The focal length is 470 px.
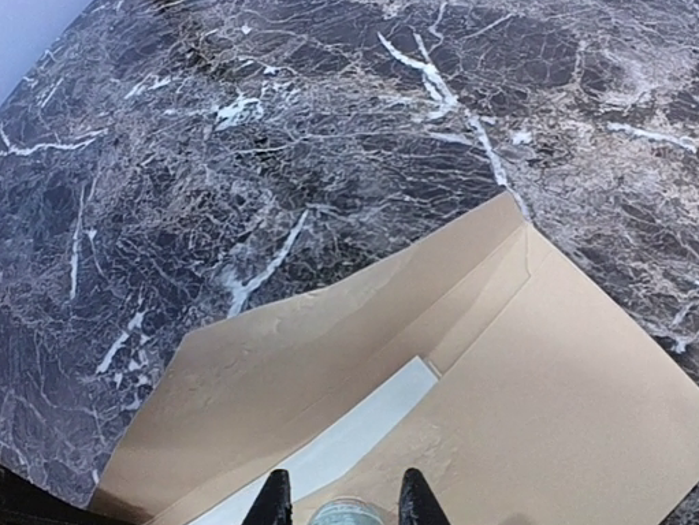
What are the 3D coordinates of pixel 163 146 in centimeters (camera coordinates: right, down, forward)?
(-11.3, -7.0, 26.4)

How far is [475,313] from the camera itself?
0.515ft

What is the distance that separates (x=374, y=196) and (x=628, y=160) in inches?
4.35

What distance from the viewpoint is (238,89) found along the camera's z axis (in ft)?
0.868

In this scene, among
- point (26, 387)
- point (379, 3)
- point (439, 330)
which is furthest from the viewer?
point (379, 3)

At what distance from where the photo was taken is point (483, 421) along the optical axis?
0.141 m

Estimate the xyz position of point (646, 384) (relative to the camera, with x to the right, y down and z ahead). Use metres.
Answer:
(0.098, 0.041, 0.130)

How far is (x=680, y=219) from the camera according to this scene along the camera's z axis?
0.494 ft

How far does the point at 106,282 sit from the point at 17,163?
0.217 m

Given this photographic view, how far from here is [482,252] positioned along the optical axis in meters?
0.165

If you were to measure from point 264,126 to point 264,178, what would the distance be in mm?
37

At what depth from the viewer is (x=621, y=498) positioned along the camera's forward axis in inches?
4.63

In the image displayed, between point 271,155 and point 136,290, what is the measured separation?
0.316 ft

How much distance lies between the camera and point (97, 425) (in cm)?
18.9

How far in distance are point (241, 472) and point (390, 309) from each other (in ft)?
0.270

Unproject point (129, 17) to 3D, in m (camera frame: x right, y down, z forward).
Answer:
(-0.223, -0.247, 0.393)

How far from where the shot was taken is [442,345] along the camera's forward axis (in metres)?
0.156

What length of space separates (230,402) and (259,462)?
0.025 meters

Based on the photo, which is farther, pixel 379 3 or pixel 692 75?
pixel 379 3

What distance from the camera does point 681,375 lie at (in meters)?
0.127

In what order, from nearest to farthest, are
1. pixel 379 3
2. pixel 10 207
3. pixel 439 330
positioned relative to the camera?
pixel 439 330 < pixel 379 3 < pixel 10 207

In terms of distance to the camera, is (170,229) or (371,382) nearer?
(371,382)

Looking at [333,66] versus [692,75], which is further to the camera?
[333,66]
